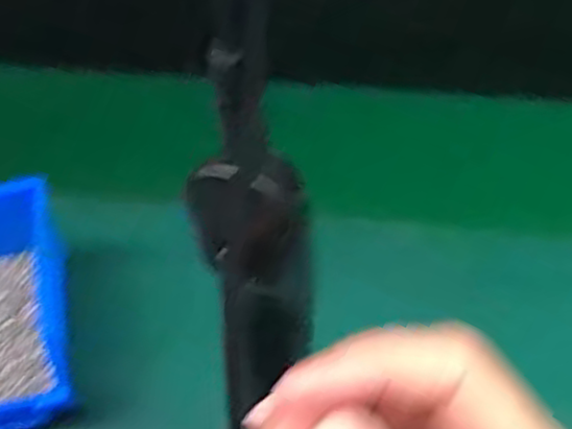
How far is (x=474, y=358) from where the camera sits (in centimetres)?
16.7

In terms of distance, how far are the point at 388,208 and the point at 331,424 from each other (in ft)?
1.381

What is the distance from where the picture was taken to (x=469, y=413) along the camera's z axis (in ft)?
0.548

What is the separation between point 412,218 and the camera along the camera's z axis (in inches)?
22.47

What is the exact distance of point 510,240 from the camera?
1.882ft

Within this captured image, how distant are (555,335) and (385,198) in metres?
0.163

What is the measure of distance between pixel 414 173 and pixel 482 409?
421mm

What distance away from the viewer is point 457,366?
0.165m

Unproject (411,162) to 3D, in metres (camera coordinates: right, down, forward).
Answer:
(0.093, -0.038, 0.581)

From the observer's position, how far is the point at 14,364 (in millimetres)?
489

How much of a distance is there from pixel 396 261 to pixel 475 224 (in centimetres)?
6.4

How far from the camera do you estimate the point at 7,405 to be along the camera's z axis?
1.501 ft

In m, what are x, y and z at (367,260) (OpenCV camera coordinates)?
(0.060, 0.033, 0.572)

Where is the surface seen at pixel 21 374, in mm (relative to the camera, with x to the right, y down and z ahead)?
(-161, 97, 485)

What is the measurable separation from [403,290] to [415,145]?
0.353 ft

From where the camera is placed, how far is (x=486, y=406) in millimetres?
167

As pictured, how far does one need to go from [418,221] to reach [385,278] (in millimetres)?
47

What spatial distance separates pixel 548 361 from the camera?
1.894ft
